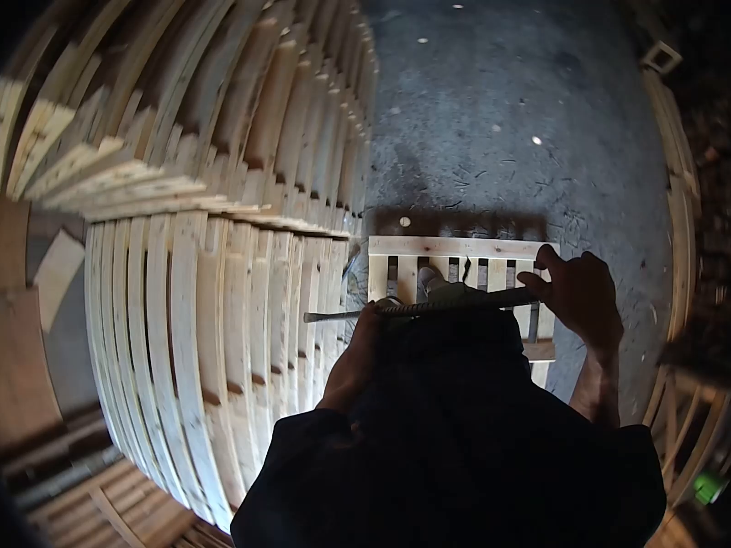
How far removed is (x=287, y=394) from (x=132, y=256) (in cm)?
82.1

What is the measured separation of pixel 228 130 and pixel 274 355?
81.0 cm

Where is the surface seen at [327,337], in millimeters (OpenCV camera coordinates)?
(-197, 327, 1419)

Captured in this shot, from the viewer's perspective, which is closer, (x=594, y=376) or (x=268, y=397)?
(x=594, y=376)

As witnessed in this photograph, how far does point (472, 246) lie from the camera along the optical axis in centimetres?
130.1

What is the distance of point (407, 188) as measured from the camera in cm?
149.4

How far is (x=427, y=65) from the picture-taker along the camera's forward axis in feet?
4.905

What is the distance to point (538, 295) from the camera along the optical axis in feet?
0.962

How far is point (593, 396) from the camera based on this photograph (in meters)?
0.245

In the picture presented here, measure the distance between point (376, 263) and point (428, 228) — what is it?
336mm

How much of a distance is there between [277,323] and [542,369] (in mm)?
1347

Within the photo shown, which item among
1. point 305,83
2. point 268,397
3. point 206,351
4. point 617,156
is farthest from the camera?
point 617,156

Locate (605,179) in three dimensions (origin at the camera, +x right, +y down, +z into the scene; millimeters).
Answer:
(1487, -599, 1202)

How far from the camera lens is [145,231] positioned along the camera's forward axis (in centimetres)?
68.5

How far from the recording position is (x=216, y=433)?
0.686 meters

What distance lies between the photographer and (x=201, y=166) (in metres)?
0.465

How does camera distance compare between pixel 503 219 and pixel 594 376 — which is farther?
pixel 503 219

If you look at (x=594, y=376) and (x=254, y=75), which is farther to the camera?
(x=254, y=75)

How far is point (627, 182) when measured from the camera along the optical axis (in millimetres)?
1167

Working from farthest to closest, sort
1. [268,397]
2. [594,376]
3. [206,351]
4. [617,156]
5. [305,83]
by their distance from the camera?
[617,156], [268,397], [305,83], [206,351], [594,376]

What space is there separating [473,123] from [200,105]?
149.3cm

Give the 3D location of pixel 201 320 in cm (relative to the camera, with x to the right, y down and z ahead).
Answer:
(-44.5, 12.5, 66.1)

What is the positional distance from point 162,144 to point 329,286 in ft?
3.675
